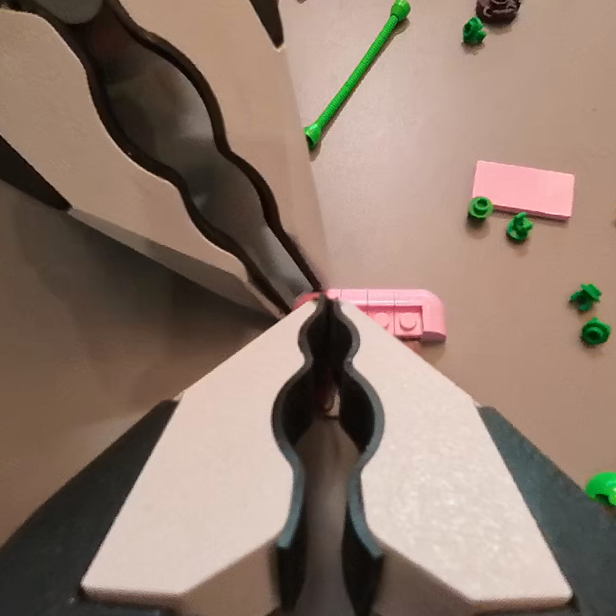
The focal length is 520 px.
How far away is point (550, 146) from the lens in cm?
18.0

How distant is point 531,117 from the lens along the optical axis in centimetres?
18.5

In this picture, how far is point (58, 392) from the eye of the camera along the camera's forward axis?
0.16 meters

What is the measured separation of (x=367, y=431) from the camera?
0.323 feet

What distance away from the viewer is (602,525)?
68mm

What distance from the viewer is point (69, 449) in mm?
155

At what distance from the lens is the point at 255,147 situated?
13.5cm

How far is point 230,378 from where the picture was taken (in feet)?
0.33
